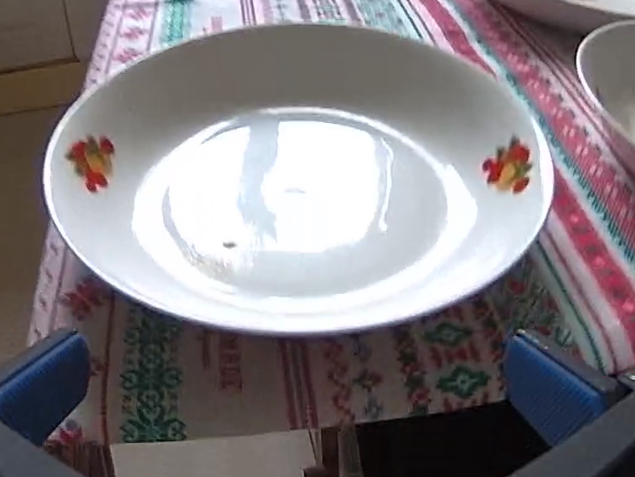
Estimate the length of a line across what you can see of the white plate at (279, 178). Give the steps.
True span ≈ 17.5 cm
Edge pixels: (44, 180), (553, 180)
Span in the image = 553 - 44 = 509 px
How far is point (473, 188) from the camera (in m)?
0.240
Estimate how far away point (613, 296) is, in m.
0.207
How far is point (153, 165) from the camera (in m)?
0.257
